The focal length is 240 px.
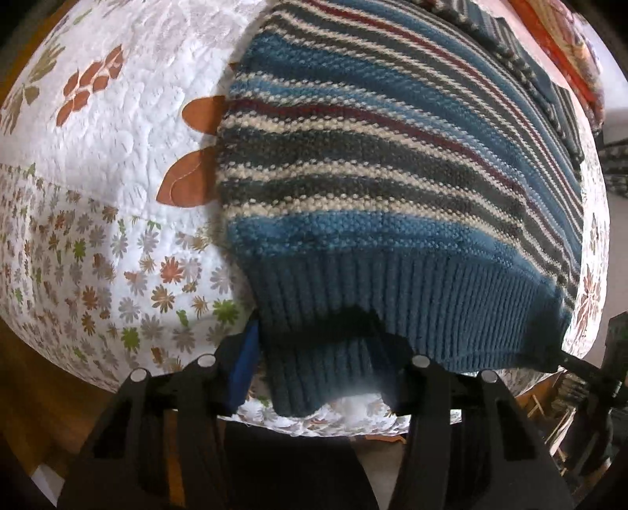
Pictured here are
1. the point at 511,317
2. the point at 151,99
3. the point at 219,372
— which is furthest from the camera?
the point at 511,317

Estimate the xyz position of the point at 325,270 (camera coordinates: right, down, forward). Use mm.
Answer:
(5, 7, 122)

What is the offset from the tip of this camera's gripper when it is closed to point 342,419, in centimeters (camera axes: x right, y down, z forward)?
(1.9, 7.9, 1.0)

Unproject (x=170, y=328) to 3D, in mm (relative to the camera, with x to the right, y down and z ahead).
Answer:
(-82, 41, 114)

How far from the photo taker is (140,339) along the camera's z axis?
0.108 metres

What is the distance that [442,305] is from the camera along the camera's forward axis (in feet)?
0.444

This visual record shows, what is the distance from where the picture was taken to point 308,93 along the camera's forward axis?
11.4cm

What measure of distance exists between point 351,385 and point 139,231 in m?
0.150

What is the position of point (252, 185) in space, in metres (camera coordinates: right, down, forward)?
(-0.031, -0.036, 0.115)

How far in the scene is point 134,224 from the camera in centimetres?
10.6

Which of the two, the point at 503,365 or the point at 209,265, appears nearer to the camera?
the point at 209,265

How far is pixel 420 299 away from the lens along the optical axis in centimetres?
13.2

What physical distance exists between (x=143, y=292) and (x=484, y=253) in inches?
8.84

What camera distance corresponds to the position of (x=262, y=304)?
0.387 ft

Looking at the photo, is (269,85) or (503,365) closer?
(269,85)

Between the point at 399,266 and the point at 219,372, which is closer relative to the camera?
the point at 219,372

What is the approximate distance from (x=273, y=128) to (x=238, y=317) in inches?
4.10

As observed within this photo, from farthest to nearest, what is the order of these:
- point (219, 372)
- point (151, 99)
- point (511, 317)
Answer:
point (511, 317) > point (151, 99) > point (219, 372)

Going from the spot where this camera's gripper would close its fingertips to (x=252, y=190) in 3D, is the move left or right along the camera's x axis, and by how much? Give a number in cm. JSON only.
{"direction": "left", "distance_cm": 3.1}

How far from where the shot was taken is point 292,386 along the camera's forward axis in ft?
0.387

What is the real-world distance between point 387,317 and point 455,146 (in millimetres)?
124

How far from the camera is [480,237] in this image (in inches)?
5.57

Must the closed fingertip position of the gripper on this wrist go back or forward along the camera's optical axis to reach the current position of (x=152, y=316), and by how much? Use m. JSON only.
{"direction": "back", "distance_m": 0.019}

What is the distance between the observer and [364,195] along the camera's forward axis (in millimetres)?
122

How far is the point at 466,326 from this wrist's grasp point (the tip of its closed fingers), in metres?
0.111

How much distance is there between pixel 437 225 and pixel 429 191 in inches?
0.85

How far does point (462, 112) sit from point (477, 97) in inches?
1.54
